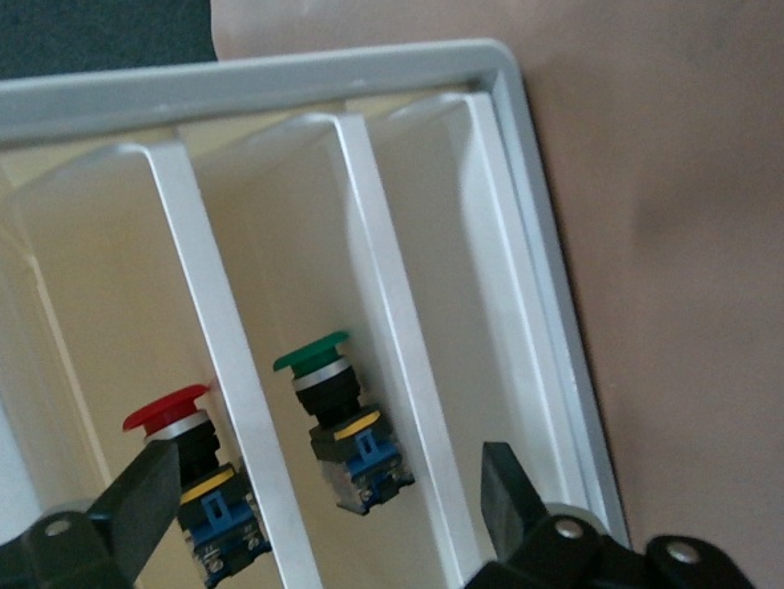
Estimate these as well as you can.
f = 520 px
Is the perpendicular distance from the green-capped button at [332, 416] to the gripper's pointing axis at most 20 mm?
Yes.

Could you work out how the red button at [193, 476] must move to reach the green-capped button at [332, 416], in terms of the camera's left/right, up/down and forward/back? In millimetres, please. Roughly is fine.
Right 58 mm / up 20 mm / forward 20 mm.

